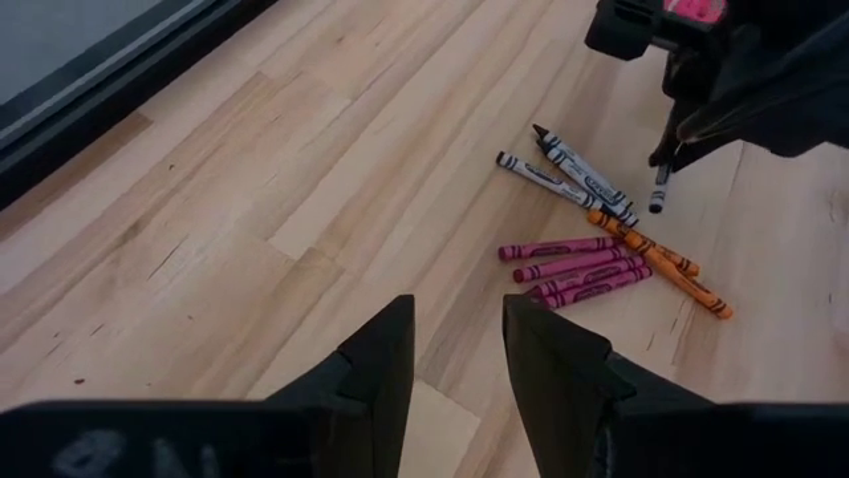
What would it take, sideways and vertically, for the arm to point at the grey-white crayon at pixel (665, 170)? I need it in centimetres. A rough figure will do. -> Right by 16 centimeters and up by 0 centimeters
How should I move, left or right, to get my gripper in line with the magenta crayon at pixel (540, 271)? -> Right
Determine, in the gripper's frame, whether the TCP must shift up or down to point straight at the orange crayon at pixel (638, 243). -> Down
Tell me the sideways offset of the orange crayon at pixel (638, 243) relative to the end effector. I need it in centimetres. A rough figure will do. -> Right by 13 centimeters
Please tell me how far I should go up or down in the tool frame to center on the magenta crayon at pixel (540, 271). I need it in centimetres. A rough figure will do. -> Down by 5 centimeters
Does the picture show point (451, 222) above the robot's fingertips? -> Yes
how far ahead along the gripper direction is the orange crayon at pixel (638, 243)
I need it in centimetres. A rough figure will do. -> Approximately 17 centimeters
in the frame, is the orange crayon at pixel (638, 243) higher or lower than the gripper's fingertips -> Higher
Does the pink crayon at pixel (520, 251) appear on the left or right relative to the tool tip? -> Right
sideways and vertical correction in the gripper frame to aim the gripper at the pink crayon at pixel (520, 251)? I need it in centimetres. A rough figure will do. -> Right by 5 centimeters and down by 4 centimeters
